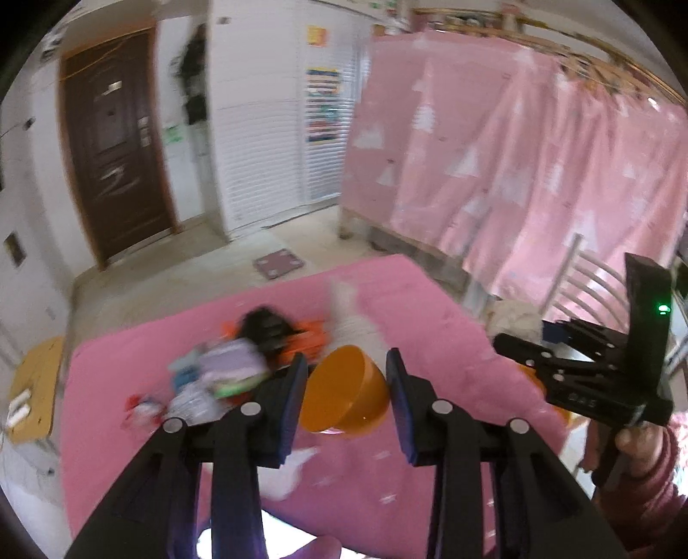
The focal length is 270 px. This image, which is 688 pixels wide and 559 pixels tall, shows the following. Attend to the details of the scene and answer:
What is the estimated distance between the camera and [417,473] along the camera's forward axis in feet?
0.604

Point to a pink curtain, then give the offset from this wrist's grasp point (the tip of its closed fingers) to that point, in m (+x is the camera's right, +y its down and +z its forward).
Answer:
[516, 172], offset (0.823, -0.616, 0.846)

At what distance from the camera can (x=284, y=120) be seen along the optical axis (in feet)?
5.285

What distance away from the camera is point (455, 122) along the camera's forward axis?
1.074 m

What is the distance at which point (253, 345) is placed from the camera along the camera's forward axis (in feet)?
0.768

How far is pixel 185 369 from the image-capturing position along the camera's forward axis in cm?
22.7

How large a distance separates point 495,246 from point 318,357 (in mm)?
1210

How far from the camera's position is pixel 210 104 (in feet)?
3.852

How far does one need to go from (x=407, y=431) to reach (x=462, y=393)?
0.702 feet

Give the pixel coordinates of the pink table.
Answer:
[108,387]

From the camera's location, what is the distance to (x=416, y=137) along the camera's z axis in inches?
48.26

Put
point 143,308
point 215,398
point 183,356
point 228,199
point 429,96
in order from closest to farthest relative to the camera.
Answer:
point 215,398 < point 183,356 < point 429,96 < point 143,308 < point 228,199

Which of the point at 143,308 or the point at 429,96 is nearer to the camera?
the point at 429,96

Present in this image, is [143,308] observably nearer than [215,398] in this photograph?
No

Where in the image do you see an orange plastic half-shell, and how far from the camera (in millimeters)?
(348, 394), 99 millimeters

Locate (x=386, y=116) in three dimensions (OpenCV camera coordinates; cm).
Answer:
(23.9, -103.3, 127.7)

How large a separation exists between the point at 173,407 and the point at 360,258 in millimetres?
1621

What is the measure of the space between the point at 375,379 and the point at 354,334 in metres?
0.131

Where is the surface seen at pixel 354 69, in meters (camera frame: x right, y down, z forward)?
(0.085, -1.996, 1.723)

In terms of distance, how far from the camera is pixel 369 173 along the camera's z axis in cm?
149.4
